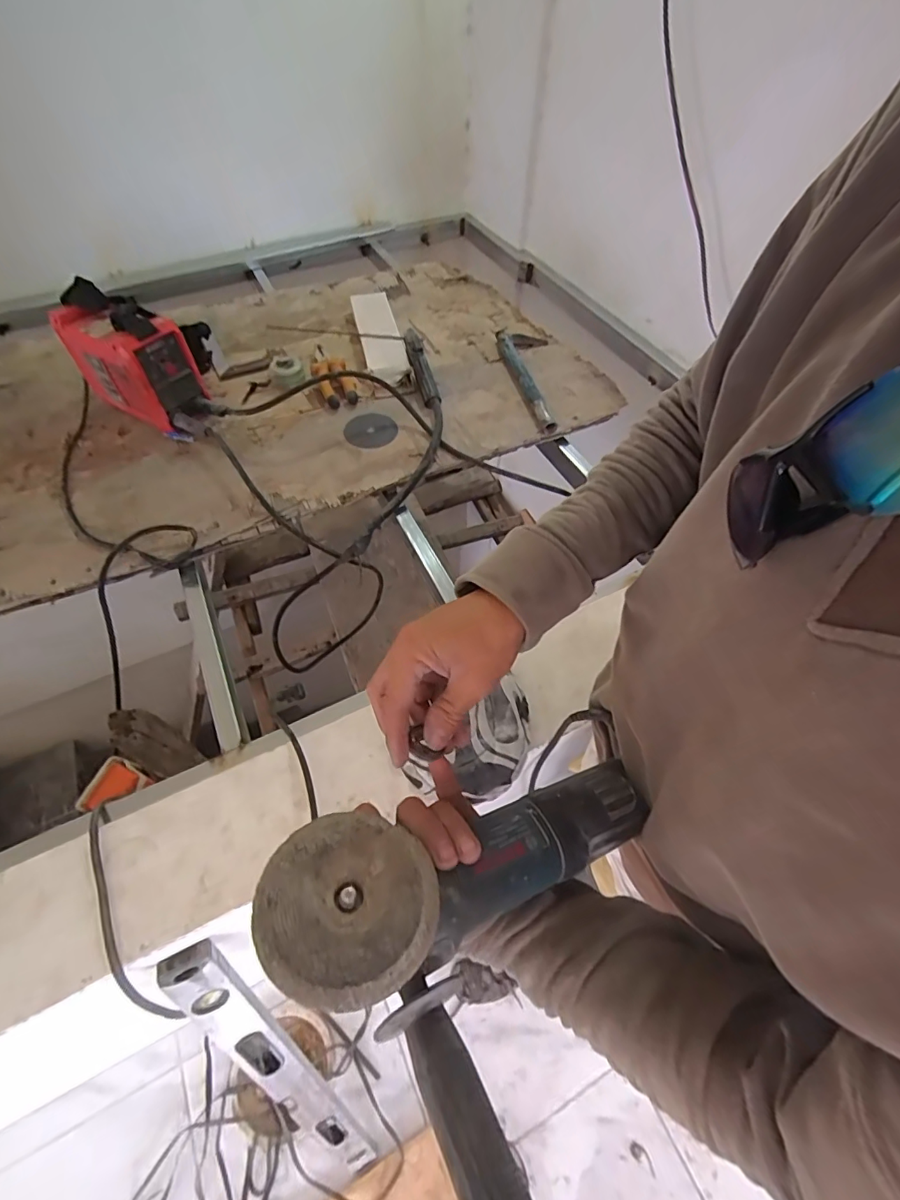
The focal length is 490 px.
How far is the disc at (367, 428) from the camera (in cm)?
88.2
